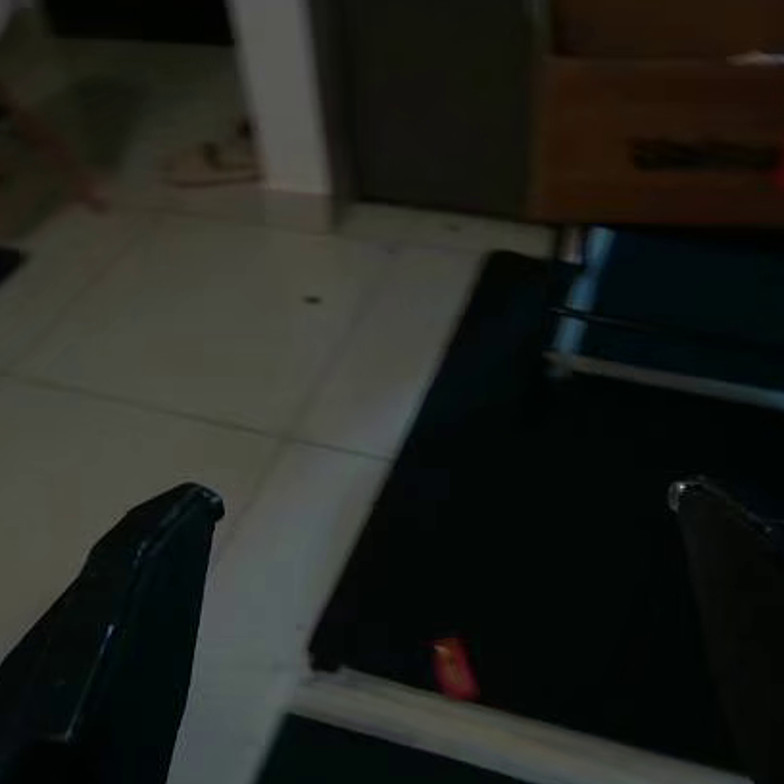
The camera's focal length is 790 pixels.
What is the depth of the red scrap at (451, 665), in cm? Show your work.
Actual size ≈ 7.3 cm
Opposite edges: (445, 639), (461, 701)
Apparent size = sqrt((461 - 445)^2 + (701 - 639)^2) = 64 px
Depth = focal length * actual size / apparent size = 790 * 7.3 / 64 = 90.1 cm
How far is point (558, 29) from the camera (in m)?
0.974
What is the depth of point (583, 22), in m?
0.967
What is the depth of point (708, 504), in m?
0.100
